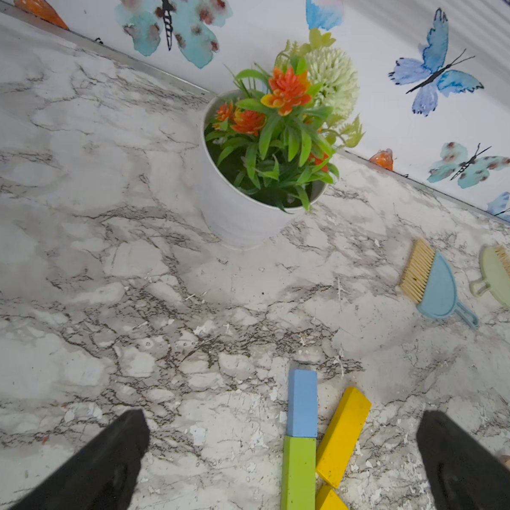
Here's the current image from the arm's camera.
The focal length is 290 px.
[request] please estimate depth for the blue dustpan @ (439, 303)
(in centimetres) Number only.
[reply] 45.1
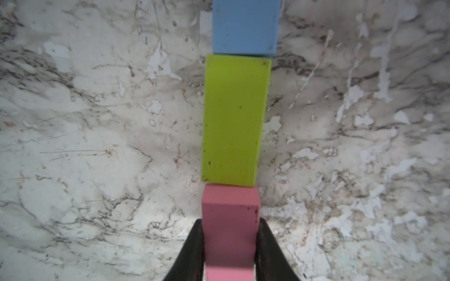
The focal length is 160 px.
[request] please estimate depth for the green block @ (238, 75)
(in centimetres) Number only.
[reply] 7.3
